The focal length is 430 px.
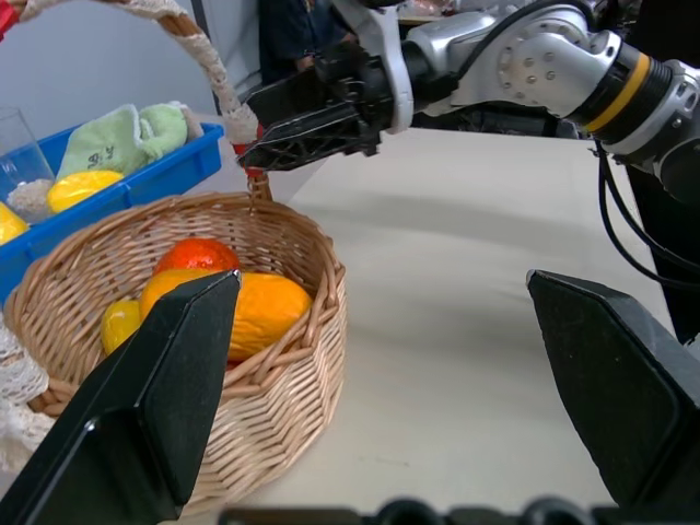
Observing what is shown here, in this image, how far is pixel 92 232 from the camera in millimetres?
298

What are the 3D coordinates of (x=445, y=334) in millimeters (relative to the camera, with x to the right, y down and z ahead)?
(75, 55, 337)

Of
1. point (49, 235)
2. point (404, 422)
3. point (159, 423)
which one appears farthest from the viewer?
point (49, 235)

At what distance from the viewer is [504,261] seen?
1.325 ft

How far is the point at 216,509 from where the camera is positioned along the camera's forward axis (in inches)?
9.41

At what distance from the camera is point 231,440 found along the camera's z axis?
0.705 ft

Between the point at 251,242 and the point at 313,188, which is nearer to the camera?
the point at 251,242

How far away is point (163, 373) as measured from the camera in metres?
0.064

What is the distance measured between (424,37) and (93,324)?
0.301m

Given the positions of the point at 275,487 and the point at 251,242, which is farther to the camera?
the point at 251,242

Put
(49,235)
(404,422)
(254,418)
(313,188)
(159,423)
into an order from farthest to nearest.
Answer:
(313,188) > (49,235) > (404,422) > (254,418) > (159,423)

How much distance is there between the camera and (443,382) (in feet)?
0.995

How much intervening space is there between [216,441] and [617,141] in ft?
0.974

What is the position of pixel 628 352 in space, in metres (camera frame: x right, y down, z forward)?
(0.044, 0.014, 0.068)

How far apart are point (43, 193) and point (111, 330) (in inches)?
13.13

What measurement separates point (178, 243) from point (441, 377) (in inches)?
8.39

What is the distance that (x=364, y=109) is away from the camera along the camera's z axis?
0.248 m

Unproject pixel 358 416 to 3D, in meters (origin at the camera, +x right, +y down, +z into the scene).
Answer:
(0.006, 0.102, 0.288)

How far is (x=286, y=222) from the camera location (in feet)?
1.031

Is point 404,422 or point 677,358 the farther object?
point 404,422

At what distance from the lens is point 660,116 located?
0.841 ft

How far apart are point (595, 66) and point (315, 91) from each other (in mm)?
169

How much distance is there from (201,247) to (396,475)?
200mm
